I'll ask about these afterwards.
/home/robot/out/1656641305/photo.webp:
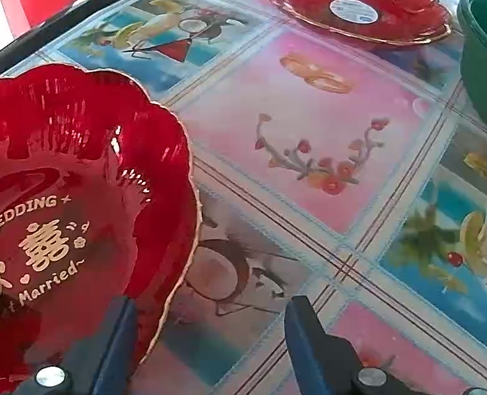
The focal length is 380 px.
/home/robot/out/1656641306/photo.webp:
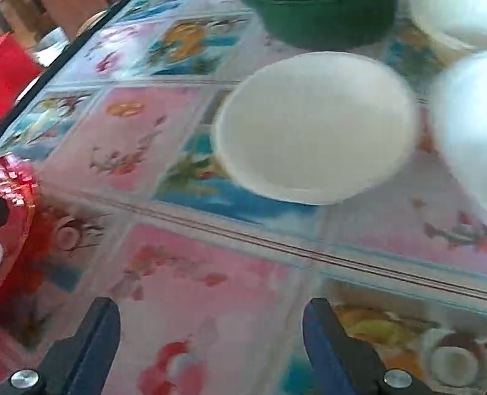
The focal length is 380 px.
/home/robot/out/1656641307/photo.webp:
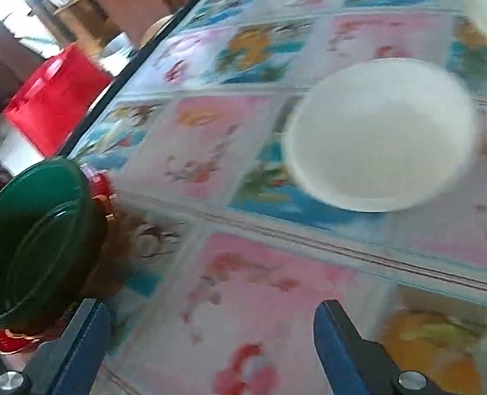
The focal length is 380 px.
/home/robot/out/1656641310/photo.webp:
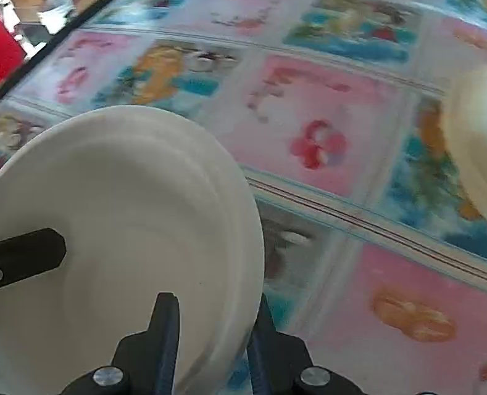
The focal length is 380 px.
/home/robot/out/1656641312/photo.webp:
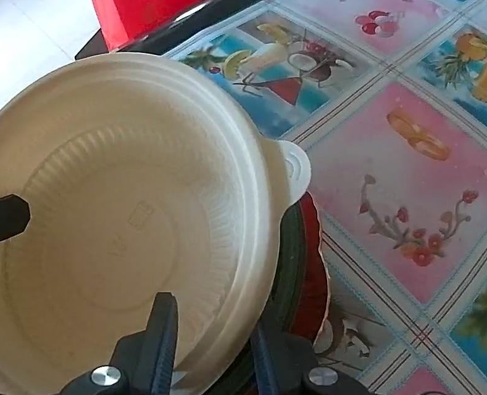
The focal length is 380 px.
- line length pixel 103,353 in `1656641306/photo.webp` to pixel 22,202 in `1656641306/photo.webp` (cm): 24.5
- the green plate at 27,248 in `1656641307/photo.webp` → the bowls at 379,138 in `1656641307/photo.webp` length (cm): 36.0
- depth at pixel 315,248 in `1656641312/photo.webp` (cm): 16.8
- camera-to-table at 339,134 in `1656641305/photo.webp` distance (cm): 21.9
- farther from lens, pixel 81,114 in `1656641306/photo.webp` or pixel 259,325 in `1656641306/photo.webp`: pixel 81,114 in `1656641306/photo.webp`
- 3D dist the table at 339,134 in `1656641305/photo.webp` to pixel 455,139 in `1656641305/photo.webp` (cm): 8.1
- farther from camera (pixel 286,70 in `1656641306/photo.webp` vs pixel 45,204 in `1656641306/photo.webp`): pixel 45,204 in `1656641306/photo.webp`
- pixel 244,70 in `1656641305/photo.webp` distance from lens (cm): 25.1
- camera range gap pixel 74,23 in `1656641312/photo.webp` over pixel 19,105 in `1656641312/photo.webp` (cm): 154.9
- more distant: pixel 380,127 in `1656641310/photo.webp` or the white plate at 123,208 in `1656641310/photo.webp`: pixel 380,127 in `1656641310/photo.webp`
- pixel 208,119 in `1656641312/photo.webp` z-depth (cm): 14.1
